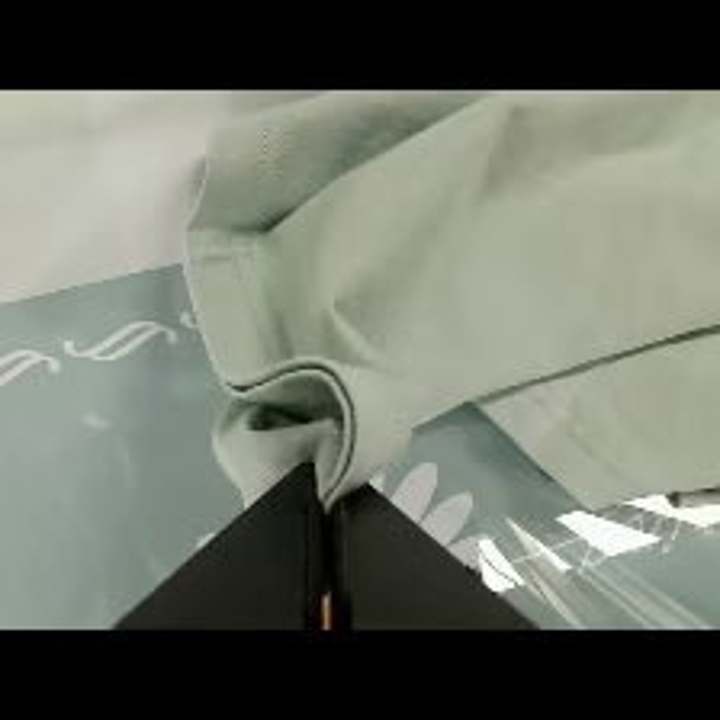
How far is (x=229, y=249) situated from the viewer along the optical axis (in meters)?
0.233

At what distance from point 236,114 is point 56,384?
0.095m

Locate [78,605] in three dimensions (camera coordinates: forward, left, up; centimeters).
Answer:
(24.1, 8.0, -7.3)

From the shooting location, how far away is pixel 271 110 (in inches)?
8.71

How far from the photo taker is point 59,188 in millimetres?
214

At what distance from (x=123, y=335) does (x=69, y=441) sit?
0.117 ft

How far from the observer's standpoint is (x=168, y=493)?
0.242 metres

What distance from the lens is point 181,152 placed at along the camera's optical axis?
0.728 feet

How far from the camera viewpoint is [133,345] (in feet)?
0.753

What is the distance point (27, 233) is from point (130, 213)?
0.093ft

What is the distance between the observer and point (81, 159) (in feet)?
0.704

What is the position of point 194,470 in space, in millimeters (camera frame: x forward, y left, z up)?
(242, 44, -31)

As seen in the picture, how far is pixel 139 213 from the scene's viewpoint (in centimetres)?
22.2

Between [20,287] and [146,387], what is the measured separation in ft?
0.148

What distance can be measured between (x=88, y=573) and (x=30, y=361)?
69 millimetres

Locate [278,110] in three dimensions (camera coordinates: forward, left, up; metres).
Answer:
(0.221, 0.016, 0.075)

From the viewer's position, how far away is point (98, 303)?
224 millimetres
